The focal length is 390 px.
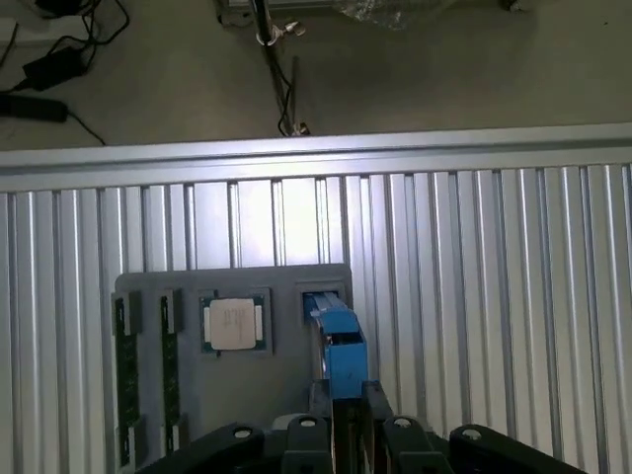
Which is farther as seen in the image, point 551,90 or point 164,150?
point 551,90

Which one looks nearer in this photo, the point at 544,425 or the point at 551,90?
the point at 544,425

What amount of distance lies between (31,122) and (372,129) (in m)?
1.05

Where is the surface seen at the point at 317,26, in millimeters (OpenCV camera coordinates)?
(7, -675, 1210)

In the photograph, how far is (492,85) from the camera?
120.5 cm

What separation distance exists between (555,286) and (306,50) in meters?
1.09

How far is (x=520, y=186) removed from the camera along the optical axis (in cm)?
35.3

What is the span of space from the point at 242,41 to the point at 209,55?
0.363ft

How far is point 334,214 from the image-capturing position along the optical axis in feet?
1.15

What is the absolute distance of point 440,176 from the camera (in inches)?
13.84

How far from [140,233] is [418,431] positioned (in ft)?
1.03

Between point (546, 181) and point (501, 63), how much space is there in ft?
3.49

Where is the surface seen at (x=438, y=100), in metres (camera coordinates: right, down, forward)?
(0.383, -0.438, 1.199)

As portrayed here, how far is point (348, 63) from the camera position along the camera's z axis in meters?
1.20

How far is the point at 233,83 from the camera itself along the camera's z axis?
1202 millimetres

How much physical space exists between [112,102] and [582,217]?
128.3 centimetres

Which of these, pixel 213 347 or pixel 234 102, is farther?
pixel 234 102

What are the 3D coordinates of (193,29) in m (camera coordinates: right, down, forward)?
(-0.384, -0.668, 1.210)

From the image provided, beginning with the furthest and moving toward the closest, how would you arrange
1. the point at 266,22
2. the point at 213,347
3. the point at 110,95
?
the point at 110,95 > the point at 266,22 > the point at 213,347

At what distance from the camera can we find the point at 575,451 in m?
0.34

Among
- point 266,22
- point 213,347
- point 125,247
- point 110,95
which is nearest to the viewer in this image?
point 213,347

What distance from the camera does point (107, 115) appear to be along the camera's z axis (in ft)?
3.92

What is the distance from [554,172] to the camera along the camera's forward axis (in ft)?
1.16
